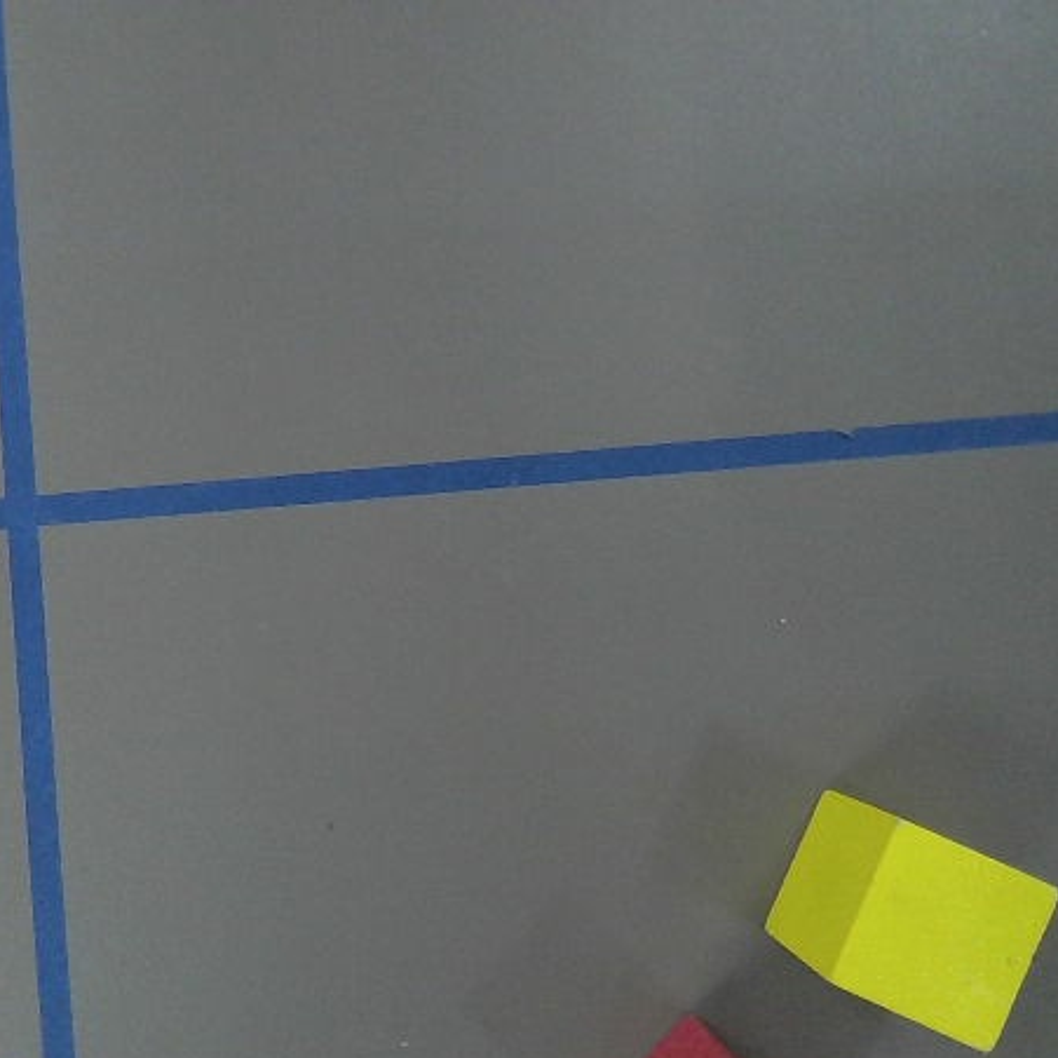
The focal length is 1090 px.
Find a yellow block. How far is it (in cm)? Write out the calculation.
Position in the image: (920, 925)
Edge pixels: (873, 1000), (944, 839)
Span in pixels = √((944 − 873)² + (1000 − 839)²) = 176 px
Real span ≈ 4.8 cm
Depth = focal length × real span ÷ span in pixels = 1090 × 4.8 ÷ 176 = 29.7 cm
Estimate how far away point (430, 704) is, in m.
0.353
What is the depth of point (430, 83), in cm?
35.9
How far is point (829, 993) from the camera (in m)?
0.349
